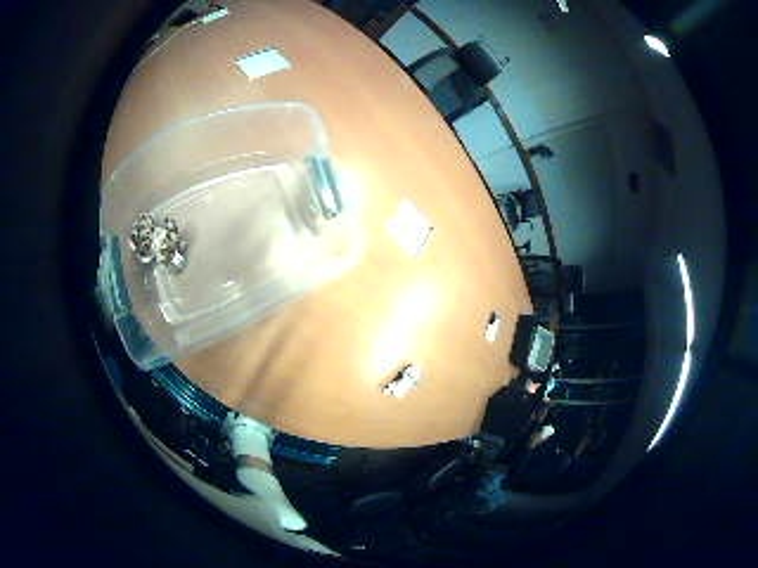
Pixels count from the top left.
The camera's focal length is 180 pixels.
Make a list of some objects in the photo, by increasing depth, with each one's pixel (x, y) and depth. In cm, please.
white paper card: [406, 382]; 43.2 cm
white paper card: [408, 226]; 59.0 cm
white paper card: [493, 327]; 86.6 cm

